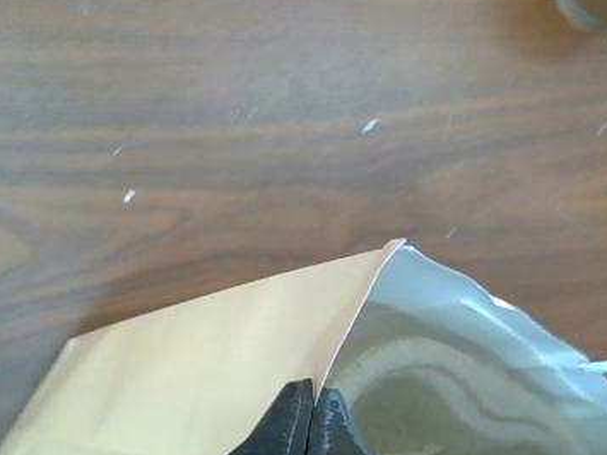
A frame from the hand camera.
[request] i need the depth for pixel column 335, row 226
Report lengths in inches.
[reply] 16.6 inches
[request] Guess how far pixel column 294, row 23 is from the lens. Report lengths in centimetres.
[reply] 40.8 centimetres
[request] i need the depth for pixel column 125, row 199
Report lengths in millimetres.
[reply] 390 millimetres
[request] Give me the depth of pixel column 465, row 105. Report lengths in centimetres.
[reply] 43.7 centimetres
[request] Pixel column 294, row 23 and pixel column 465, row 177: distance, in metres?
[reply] 0.146 metres
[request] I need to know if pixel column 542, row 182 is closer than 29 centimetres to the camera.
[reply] No
